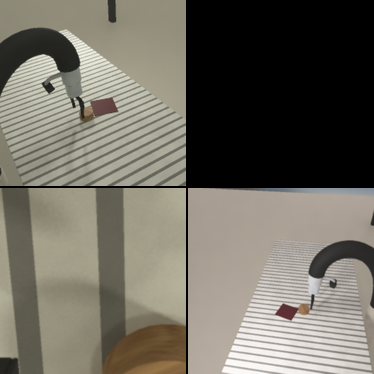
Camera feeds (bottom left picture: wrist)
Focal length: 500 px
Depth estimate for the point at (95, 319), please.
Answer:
21.2 cm.
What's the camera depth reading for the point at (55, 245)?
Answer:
20.2 cm, roughly.
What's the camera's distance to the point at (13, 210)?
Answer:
That's 19.8 cm.
